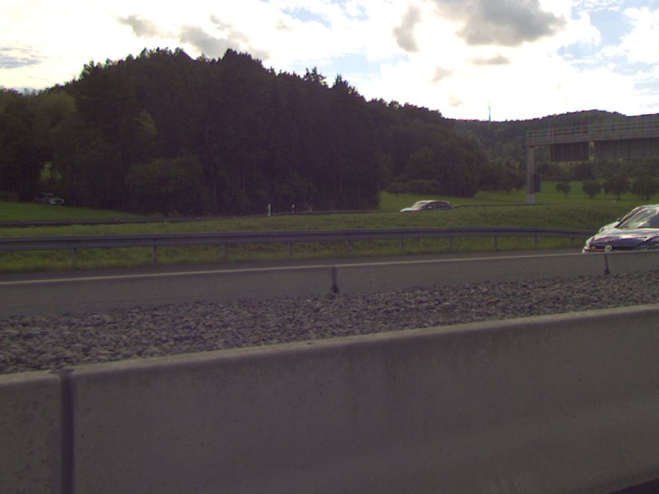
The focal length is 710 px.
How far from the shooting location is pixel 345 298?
5.30 meters

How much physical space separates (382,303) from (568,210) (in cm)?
3213

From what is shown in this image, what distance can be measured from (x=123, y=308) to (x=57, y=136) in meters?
79.7

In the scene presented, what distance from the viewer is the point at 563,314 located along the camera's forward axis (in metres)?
4.94

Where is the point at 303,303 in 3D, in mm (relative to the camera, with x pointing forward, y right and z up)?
(5061, -184, -381)

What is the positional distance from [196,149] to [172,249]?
55447mm

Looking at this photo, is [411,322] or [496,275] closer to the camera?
[411,322]

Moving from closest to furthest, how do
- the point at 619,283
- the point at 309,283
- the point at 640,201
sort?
the point at 309,283, the point at 619,283, the point at 640,201

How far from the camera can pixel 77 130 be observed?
3073 inches

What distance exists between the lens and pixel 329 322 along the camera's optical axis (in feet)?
14.5

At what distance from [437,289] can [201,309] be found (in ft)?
6.56

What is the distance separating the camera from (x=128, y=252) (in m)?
18.0

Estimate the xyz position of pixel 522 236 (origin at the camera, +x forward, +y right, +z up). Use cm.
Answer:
(2929, 786, 42)

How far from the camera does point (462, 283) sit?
6.20 meters

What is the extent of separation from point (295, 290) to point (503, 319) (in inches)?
70.7

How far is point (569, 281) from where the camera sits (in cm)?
647

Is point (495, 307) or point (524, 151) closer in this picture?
point (495, 307)

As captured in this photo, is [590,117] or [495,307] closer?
[495,307]

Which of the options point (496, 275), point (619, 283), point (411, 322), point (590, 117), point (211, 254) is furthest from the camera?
point (590, 117)

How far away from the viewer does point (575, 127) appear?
2928 inches

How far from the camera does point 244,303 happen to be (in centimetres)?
511

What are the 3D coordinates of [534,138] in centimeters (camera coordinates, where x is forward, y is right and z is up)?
(7688, 2211, 1127)

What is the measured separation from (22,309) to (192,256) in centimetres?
1415
